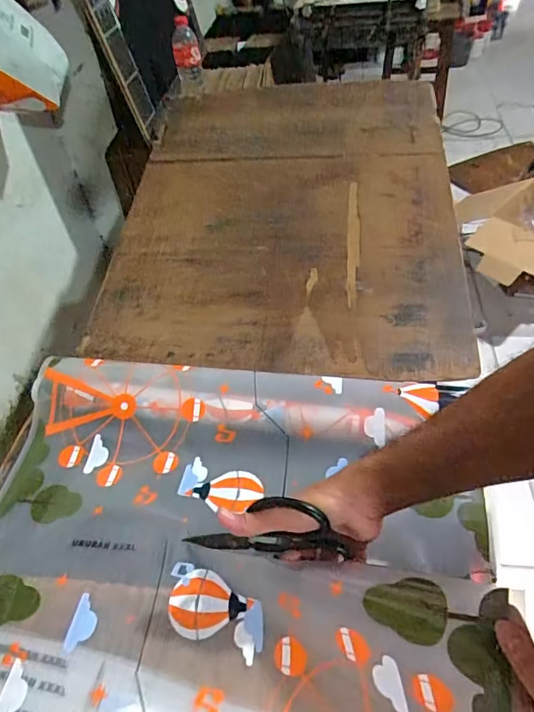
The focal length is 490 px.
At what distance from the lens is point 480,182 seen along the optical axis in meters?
2.509

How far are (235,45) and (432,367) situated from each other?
95.22 inches

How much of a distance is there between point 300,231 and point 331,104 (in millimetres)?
396

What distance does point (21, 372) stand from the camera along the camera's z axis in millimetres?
1212

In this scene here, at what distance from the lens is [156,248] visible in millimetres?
878

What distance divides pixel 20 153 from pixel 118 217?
0.386 meters

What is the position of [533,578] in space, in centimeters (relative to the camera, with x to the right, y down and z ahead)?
(64.8, 54.0, 123.1)

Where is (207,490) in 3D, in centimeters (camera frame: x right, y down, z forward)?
(-7.1, 16.1, 59.9)

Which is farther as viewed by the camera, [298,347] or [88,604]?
[298,347]

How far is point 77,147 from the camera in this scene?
1.362 metres

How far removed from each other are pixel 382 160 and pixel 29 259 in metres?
0.869

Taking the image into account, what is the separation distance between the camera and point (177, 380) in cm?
68.5

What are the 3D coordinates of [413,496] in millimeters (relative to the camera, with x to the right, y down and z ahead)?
(124, 118, 425)

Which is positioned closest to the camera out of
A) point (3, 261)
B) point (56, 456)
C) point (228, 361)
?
point (56, 456)

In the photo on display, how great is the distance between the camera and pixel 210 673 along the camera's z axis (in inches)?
18.89

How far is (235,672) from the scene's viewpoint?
47.9 cm

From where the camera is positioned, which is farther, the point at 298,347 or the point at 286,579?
the point at 298,347

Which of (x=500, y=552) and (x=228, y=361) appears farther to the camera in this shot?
(x=500, y=552)

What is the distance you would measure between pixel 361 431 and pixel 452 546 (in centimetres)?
15.8

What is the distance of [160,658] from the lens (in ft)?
1.616

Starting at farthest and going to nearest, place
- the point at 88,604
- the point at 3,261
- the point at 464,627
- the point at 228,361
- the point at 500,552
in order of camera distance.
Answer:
the point at 500,552 → the point at 3,261 → the point at 228,361 → the point at 88,604 → the point at 464,627

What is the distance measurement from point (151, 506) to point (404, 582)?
1.003ft

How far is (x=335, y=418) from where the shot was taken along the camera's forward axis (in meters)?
0.632
